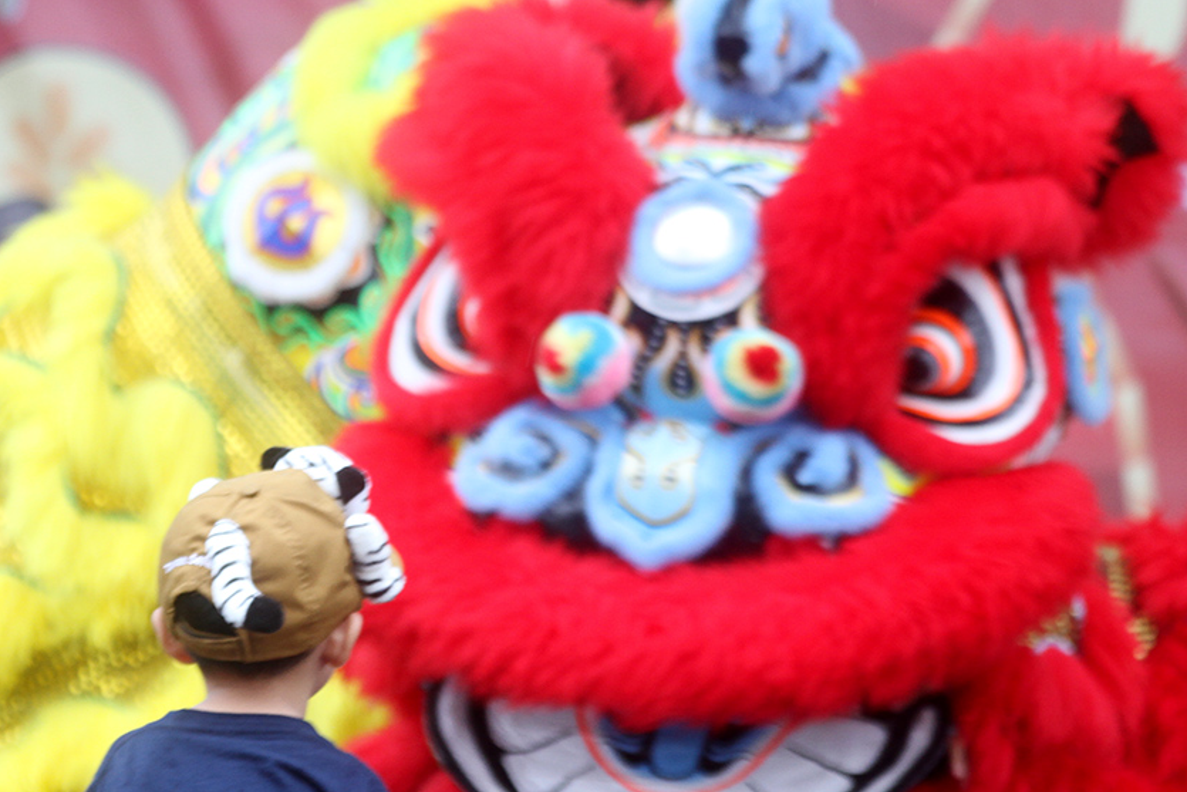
Which of the two, the lion costume mouth or the tan baseball cap, is further from the camera?

I'd go with the lion costume mouth.

Camera-to-lion costume eye at (974, 357) range?

Approximately 2.38m.

To pick up the lion costume eye at (974, 357), how wide is it across?

I'd put it at 0.16m.

Grasp planning: width of the tan baseball cap?

It measures about 0.15m.

need distance the lion costume mouth at (677, 781) to the lion costume eye at (974, 357)

Roughly 0.47m in a straight line.

